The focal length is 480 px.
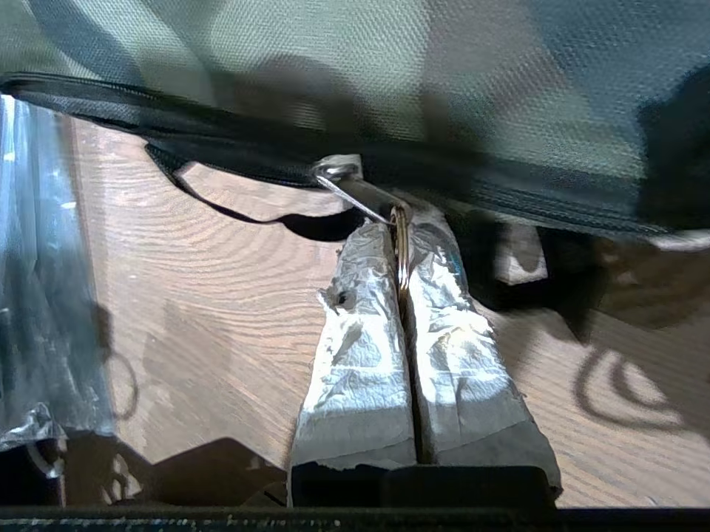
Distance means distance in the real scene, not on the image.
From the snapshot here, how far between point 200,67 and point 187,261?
308mm

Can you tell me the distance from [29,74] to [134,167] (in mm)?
270

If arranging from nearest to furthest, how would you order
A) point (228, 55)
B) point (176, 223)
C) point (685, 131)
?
point (685, 131) < point (228, 55) < point (176, 223)

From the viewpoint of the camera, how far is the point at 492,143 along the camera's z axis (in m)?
0.11

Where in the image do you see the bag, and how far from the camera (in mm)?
(323,59), 127 mm

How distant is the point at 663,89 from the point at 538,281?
180 mm

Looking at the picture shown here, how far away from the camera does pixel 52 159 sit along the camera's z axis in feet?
1.57

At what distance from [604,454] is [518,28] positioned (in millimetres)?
254

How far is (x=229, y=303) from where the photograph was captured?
1.355 ft

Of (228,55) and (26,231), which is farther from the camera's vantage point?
(26,231)

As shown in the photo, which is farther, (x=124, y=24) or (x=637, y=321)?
(x=637, y=321)

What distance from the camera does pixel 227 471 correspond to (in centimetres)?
47.2

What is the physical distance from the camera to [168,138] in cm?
16.8

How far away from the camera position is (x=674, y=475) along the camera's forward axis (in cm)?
25.2

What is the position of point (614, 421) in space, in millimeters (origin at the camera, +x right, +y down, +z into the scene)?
(144, 86, 262)

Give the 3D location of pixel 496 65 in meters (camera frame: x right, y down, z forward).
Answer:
(0.032, -0.045, 0.108)

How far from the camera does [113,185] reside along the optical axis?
47.0cm

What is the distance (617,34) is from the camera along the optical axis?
9.5cm
